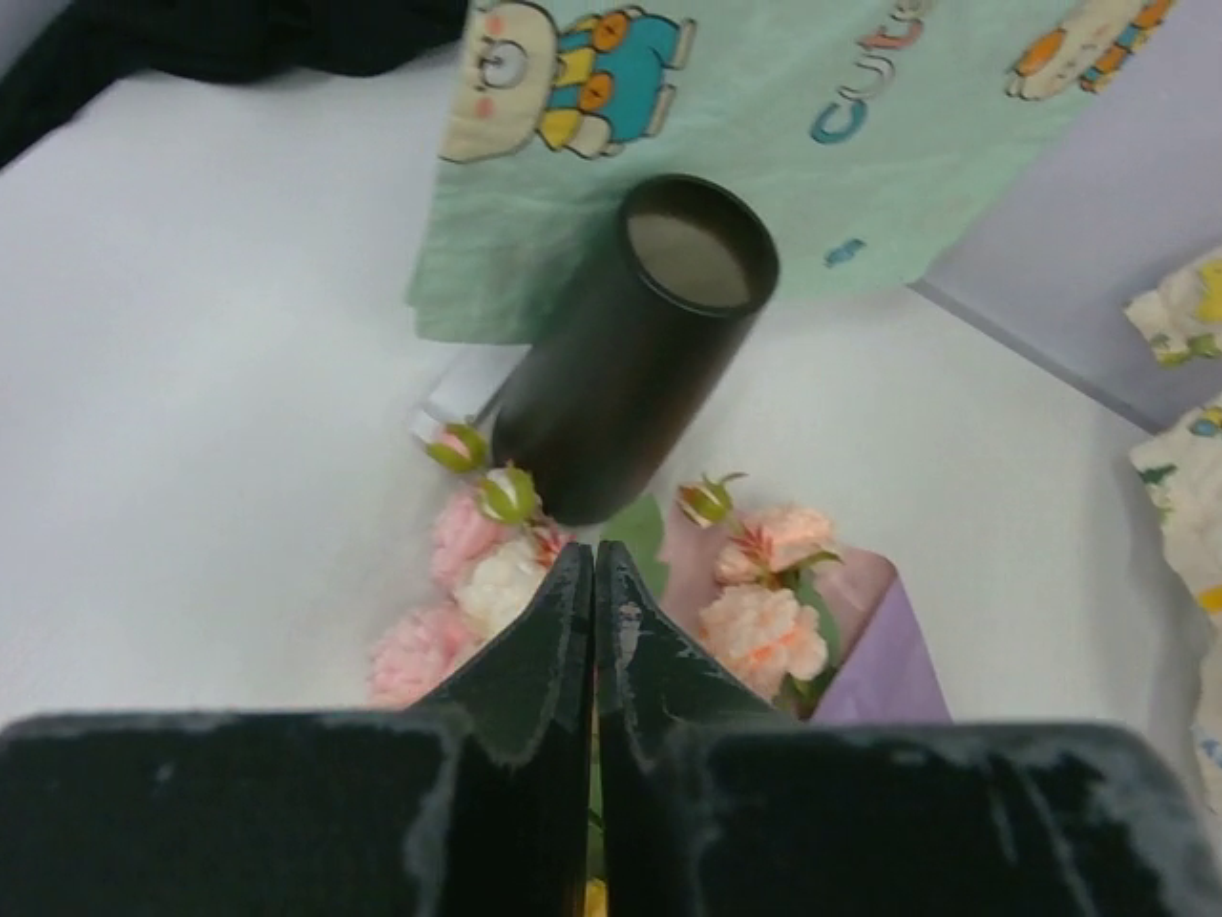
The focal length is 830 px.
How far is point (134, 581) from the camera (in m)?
0.415
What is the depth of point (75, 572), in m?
0.409
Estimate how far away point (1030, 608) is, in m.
0.563
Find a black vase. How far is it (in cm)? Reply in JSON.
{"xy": [673, 285], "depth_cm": 31.9}
